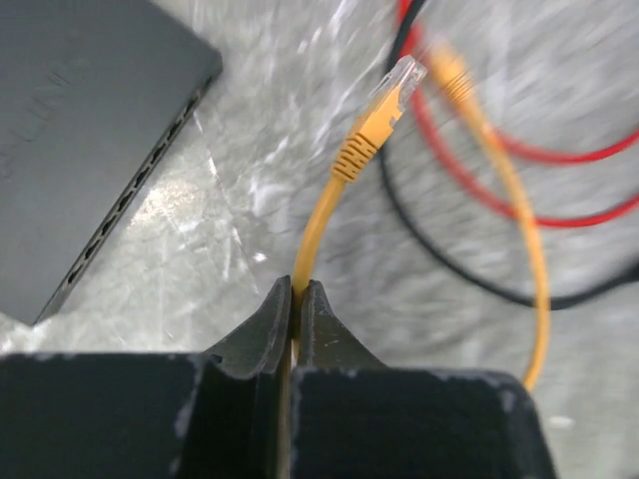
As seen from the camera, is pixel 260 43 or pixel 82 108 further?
pixel 260 43

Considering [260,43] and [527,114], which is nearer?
[260,43]

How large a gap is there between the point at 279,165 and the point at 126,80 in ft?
0.279

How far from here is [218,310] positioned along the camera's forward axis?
0.724ft

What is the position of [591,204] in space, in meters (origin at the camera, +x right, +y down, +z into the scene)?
(0.189, -0.026, 0.267)

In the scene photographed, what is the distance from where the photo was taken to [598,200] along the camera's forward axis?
268mm

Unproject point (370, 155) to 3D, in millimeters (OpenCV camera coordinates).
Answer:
(17, -28, 127)

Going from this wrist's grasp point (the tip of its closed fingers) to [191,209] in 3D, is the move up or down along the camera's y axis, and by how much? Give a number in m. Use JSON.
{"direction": "up", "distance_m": 0.036}

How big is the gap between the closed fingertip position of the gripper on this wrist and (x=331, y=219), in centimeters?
8.7

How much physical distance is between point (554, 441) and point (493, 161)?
204mm

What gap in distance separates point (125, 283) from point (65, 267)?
0.034m

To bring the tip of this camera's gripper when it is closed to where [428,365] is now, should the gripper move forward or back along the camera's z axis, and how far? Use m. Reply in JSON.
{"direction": "back", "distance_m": 0.116}

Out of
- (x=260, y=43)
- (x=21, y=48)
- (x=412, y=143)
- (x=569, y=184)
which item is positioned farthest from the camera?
(x=569, y=184)

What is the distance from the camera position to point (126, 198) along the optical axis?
0.643 feet

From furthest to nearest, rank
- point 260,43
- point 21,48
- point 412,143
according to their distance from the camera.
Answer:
1. point 412,143
2. point 260,43
3. point 21,48

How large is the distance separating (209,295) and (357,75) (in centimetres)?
15.3

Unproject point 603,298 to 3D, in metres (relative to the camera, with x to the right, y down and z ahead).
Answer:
(0.203, 0.040, 0.275)

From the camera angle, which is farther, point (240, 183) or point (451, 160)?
point (451, 160)

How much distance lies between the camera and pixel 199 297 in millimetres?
218

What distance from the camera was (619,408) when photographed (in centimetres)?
28.5

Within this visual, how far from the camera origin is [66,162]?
0.177 metres

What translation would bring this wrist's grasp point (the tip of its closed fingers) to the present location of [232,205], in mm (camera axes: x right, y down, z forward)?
(-42, -38, 69)

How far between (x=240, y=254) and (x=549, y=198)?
20.6 cm

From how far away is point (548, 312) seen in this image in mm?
266

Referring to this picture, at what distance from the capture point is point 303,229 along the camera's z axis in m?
0.227

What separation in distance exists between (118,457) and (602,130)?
1.077 ft

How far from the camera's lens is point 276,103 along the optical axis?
0.219 m
